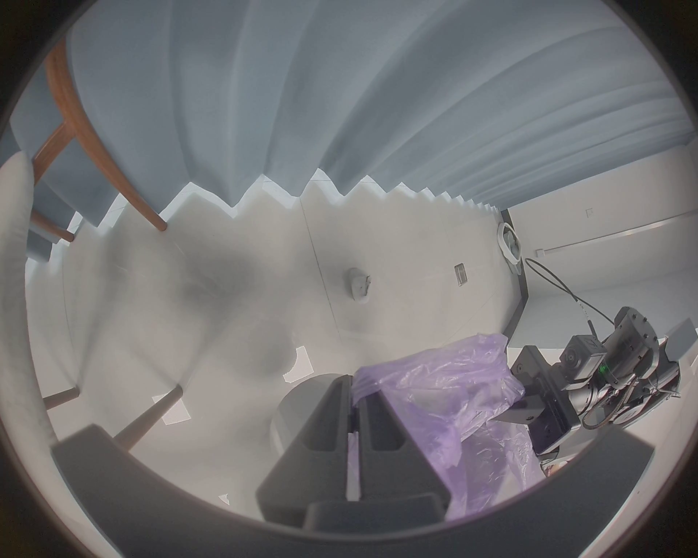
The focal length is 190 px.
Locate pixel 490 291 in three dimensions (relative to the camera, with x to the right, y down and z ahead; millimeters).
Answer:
(1022, 86, 1164)

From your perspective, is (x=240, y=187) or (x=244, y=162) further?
(x=240, y=187)

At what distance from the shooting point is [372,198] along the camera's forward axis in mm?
701

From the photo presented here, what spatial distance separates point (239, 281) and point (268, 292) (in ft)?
0.26

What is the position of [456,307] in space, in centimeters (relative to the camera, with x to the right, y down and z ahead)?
(56.1, 14.5, 89.2)

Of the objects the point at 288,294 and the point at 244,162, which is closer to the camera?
the point at 244,162

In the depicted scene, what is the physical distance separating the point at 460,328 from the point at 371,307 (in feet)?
2.00

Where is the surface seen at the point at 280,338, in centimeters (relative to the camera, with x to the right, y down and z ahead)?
(-18.1, 15.7, 47.5)

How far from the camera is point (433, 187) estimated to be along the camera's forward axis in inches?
32.41

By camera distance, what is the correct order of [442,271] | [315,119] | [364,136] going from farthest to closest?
[442,271] > [364,136] > [315,119]

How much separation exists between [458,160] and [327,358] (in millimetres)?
838

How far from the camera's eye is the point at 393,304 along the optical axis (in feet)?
2.21

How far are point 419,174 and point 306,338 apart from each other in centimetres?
73.7

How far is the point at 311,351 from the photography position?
50.8cm

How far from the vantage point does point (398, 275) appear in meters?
0.71

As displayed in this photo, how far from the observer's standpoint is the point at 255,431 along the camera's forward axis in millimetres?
394

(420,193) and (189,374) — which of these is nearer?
(189,374)

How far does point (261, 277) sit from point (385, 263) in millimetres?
424

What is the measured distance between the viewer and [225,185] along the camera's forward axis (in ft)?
1.16

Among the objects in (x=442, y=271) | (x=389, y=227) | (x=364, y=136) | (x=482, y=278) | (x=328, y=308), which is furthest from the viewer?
(x=482, y=278)

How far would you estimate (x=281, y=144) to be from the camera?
35.5 cm

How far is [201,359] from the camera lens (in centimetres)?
37.1

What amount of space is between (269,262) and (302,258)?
0.312 feet
